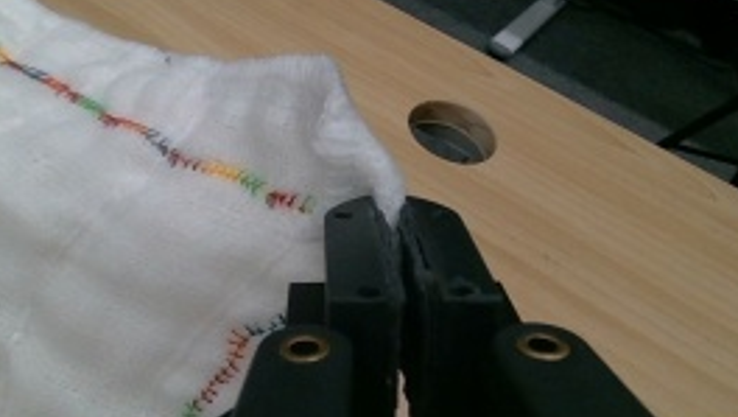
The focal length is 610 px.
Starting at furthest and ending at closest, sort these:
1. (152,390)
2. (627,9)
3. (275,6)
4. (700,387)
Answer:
(627,9), (275,6), (700,387), (152,390)

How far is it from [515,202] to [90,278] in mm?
211

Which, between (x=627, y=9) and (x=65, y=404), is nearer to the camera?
(x=65, y=404)

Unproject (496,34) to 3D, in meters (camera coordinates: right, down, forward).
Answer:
(0.361, -0.495, 1.751)

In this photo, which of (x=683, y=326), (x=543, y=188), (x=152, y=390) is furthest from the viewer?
(x=543, y=188)

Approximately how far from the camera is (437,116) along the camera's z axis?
1.162ft

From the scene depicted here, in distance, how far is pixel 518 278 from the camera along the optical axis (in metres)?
0.276

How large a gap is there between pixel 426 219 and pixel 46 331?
0.392 ft

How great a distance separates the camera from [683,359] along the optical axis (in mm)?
269

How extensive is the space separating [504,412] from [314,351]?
0.073 feet

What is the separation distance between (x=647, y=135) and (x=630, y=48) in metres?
0.425

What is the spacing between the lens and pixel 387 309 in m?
0.077

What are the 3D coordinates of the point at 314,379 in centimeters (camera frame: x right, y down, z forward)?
(-0.6, 1.8, 6.3)

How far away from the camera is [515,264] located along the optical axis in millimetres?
281

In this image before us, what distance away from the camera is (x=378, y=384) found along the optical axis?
0.078 metres

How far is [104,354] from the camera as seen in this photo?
0.157 meters

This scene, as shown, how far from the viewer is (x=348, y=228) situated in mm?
96

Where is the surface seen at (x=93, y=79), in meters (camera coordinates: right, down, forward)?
(-0.087, -0.041, 0.188)

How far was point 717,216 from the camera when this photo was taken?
0.341 m

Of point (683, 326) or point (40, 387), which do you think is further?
point (683, 326)

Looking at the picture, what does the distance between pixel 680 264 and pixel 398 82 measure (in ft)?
0.574

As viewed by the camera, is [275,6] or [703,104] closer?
[275,6]

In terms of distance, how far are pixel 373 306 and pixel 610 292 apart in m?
0.237
